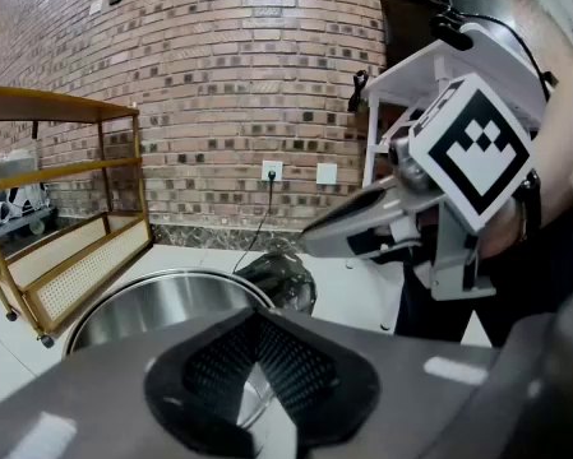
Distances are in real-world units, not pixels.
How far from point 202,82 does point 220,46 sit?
0.578 feet

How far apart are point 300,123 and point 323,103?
129mm

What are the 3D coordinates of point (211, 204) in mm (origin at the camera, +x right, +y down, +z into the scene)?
(-347, -115, 841)

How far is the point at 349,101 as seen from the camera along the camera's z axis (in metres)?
0.690

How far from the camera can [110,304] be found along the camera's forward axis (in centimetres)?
18.3

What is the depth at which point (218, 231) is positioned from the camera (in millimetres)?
879

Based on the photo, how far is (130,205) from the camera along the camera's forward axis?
79.3cm

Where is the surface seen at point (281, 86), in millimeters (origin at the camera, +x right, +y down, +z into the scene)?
(-1, -585, 675)

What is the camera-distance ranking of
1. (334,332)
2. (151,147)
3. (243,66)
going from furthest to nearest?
(151,147) → (243,66) → (334,332)

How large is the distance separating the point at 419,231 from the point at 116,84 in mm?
1198

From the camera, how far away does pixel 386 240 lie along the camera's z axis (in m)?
0.146

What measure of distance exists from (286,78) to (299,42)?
6.90 inches

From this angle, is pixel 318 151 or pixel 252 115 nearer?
pixel 252 115

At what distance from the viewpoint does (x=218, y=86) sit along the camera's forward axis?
0.643 m

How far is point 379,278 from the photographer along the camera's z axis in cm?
81.2

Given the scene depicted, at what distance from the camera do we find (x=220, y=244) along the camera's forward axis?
2.961ft

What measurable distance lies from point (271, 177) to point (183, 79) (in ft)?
1.932

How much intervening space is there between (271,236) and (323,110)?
60.7 centimetres

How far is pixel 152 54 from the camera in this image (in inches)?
20.87

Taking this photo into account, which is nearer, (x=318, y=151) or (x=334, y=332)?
(x=334, y=332)

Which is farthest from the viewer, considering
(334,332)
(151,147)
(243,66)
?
(151,147)

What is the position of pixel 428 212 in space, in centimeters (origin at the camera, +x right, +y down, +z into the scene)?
(9.5, -1.0, 11.9)
